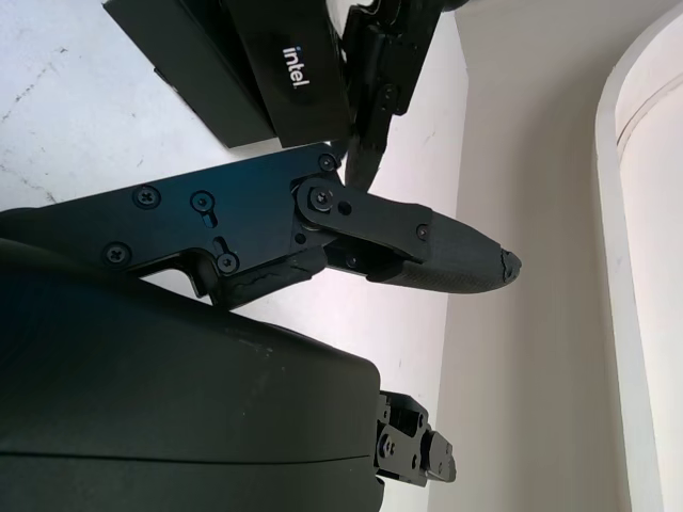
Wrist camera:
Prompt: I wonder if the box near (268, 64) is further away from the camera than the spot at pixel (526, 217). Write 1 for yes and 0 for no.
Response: 0

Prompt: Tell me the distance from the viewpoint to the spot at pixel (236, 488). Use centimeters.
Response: 6.4 cm

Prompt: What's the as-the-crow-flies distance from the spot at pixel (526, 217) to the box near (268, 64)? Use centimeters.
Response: 69.8 cm

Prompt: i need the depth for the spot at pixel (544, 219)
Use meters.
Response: 0.770 m

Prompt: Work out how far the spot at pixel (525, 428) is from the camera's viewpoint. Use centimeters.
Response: 62.3 cm

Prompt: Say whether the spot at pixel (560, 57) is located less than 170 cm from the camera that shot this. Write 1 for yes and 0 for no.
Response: 1

